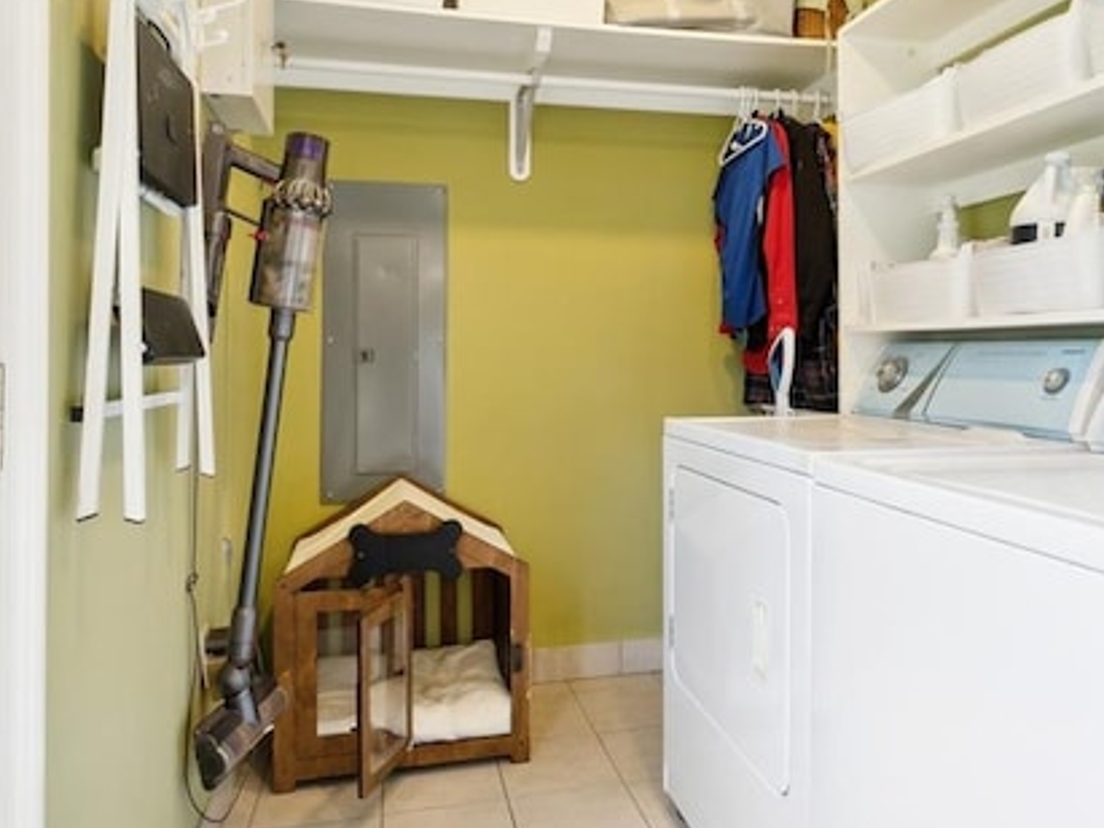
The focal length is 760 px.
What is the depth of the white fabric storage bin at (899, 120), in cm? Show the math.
Endpoints: (842, 153), (957, 100)
Physical size ≈ 30.8 cm
Size in the image = √((957 − 842)² + (153 − 100)²) = 127 px
Depth = focal length × physical size ÷ size in the image = 760 × 30.8 ÷ 127 = 184.3 cm
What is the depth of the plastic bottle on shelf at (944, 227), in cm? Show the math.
Endpoints: (952, 198), (943, 258)
Physical size ≈ 14.8 cm
Size in the image = √((952 − 943)² + (258 − 198)²) = 61 px
Depth = focal length × physical size ÷ size in the image = 760 × 14.8 ÷ 61 = 184.4 cm
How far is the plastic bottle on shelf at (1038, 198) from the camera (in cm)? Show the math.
Endpoints: (1060, 151), (1029, 242)
Physical size ≈ 18.9 cm
Size in the image = √((1060 − 1029)² + (242 − 151)²) = 96 px
Depth = focal length × physical size ÷ size in the image = 760 × 18.9 ÷ 96 = 149.6 cm
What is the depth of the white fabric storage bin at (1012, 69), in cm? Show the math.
Endpoints: (955, 93), (1086, 44)
Physical size ≈ 27.4 cm
Size in the image = √((1086 − 955)² + (93 − 44)²) = 140 px
Depth = focal length × physical size ÷ size in the image = 760 × 27.4 ÷ 140 = 148.7 cm
